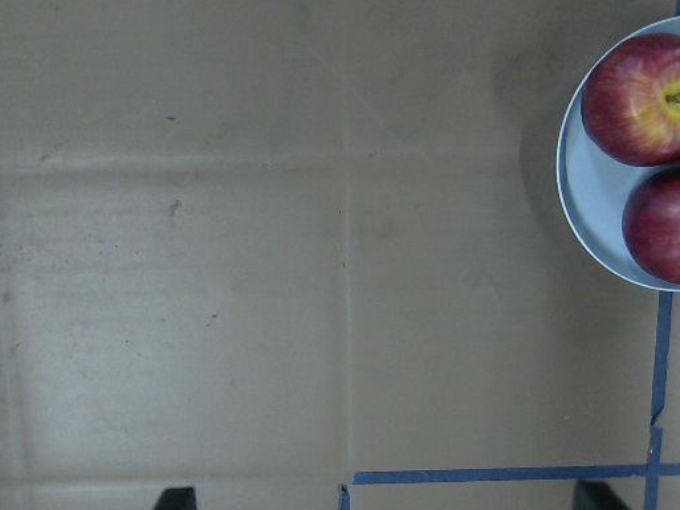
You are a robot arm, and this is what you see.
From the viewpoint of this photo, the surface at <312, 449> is 457 mm away.
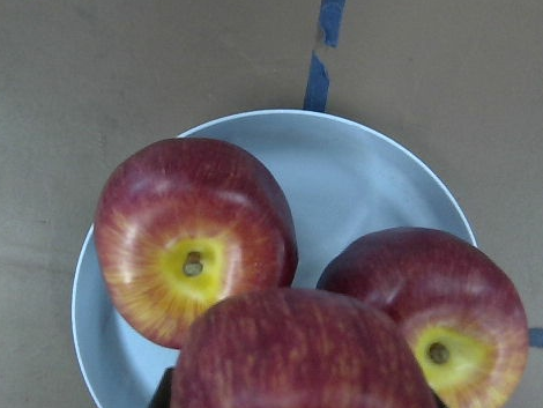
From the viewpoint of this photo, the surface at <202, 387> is 126 mm away.
